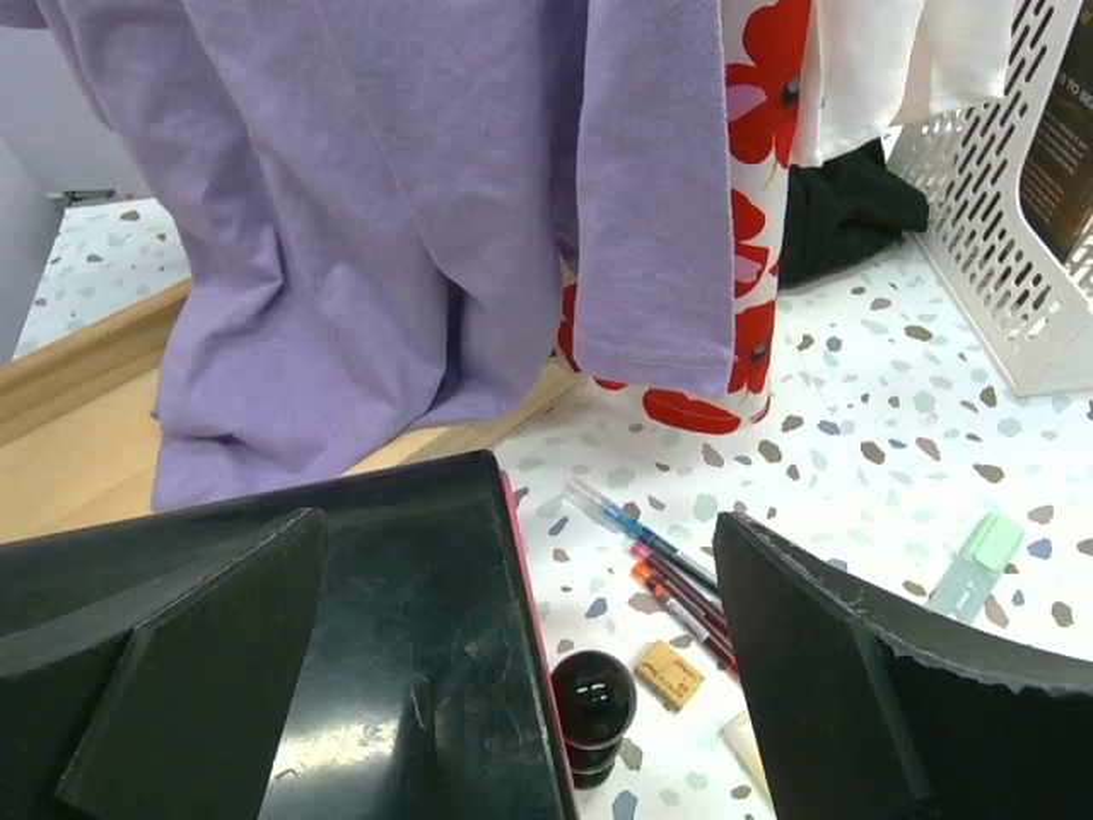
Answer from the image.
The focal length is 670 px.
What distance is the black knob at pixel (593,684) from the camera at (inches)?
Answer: It's roughly 8.5 in from the lens.
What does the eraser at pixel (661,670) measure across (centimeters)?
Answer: Around 3.1 cm, I'd say.
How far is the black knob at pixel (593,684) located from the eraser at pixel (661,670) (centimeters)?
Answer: Roughly 16.0 cm.
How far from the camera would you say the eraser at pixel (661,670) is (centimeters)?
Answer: Roughly 36.0 cm.
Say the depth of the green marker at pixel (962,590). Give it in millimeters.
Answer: About 391 mm from the camera.
